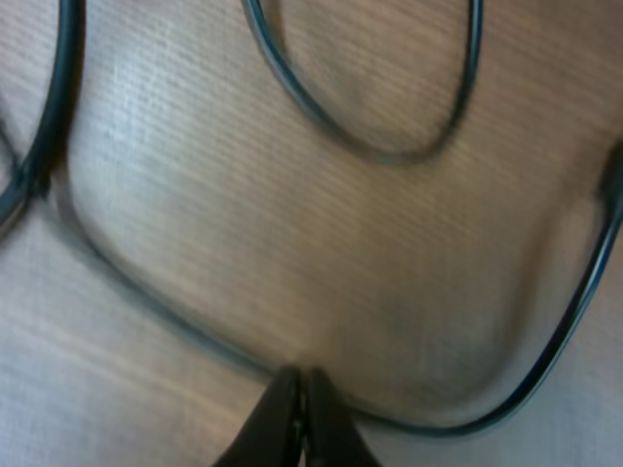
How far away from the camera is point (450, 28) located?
10.9 cm

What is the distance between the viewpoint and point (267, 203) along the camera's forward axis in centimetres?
10.8

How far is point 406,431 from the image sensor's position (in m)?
0.11

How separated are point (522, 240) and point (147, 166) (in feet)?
0.32

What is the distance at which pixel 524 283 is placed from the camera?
11.4 centimetres

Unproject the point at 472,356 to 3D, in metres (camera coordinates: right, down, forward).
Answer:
(0.043, 0.033, 0.114)

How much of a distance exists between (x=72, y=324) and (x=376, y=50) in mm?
101

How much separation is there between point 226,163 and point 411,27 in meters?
0.06

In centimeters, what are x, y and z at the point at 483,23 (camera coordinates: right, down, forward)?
(4.4, -5.4, 11.0)

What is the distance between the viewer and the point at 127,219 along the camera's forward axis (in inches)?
4.13

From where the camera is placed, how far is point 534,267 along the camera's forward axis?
114 mm

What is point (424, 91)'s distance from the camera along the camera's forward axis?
11.0 cm

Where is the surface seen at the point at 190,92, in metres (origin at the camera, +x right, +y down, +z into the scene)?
(-0.029, -0.034, 0.105)

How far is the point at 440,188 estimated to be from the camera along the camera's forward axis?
111 mm

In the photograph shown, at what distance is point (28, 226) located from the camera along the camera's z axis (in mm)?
103

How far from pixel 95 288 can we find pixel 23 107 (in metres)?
0.05

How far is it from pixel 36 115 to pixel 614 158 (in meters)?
0.15
